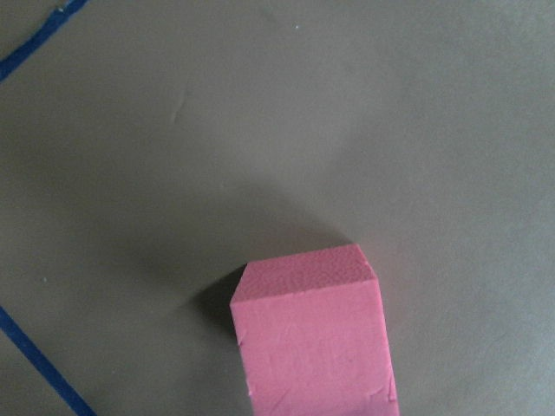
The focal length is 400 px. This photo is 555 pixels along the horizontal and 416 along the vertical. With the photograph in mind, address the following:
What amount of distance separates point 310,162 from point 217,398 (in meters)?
0.146

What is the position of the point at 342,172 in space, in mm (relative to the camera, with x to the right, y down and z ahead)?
(34, -18, 211)

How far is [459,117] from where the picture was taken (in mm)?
204

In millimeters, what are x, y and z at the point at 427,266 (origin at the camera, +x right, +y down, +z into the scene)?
(80, 32, 215)

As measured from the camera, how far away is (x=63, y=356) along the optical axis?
0.234 meters

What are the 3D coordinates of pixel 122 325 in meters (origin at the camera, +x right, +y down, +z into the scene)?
(-0.089, 0.068, 0.230)

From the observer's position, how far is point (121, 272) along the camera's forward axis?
0.225 metres

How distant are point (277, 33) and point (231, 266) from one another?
0.125m

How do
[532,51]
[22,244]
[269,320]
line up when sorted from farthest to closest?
[22,244]
[532,51]
[269,320]

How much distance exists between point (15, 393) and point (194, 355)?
0.374ft

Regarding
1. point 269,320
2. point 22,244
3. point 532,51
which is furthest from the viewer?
point 22,244

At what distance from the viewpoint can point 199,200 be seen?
0.712 ft

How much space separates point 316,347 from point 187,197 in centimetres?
10.7

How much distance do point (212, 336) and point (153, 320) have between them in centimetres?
3.5

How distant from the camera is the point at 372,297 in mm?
155

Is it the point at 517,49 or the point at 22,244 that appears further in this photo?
the point at 22,244

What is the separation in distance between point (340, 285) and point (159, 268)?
0.114 metres

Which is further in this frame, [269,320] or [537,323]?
[537,323]

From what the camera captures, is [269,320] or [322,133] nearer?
[269,320]

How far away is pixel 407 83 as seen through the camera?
0.203 m

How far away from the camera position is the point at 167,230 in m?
0.220

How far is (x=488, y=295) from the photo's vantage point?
21.6 cm

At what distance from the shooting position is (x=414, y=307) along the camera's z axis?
0.219 metres
